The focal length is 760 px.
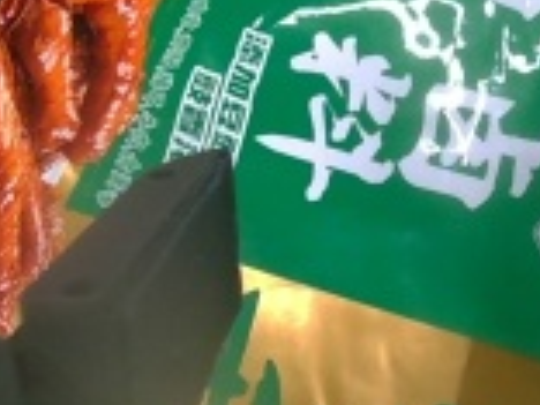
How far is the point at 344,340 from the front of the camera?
12.6cm

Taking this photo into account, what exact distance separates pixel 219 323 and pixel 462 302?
4.2cm

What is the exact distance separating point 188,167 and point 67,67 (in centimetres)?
7.6

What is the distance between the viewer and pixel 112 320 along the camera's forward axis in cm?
7.0

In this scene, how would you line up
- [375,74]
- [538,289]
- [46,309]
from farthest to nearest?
[375,74] > [538,289] > [46,309]

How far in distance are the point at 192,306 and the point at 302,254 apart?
1.86 inches

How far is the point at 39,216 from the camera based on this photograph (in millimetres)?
155

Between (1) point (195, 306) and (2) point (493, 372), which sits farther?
(2) point (493, 372)

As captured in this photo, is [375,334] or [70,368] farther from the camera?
[375,334]

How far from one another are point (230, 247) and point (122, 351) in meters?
0.031

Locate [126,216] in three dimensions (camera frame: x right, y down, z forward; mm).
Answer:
(-15, 1, 85)

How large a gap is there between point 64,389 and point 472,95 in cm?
8.1

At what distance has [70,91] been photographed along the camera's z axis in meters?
0.160

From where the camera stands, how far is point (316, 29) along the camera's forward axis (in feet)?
0.457

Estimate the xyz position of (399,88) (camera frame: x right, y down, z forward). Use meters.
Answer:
(0.023, -0.020, 0.130)

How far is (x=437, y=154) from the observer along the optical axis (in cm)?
12.5

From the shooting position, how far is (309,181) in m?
0.135

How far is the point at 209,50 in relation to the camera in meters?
0.148

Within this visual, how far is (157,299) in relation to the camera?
3.05 inches

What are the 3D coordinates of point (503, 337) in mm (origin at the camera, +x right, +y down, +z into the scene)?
(36, 21, 113)

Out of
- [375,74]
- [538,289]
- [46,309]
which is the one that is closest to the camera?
[46,309]
